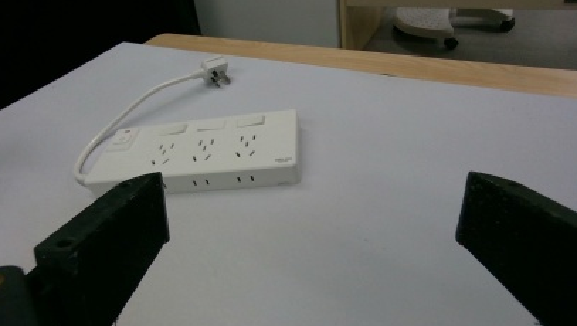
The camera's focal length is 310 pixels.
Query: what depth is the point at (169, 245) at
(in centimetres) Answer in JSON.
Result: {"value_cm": 25.8}
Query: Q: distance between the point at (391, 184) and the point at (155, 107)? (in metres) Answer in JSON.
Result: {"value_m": 0.336}
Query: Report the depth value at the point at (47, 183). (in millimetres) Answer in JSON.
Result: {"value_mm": 345}
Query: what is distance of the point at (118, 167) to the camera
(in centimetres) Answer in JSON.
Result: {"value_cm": 30.5}
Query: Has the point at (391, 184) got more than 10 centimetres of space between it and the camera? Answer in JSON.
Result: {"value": true}
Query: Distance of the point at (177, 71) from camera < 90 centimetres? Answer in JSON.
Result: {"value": true}
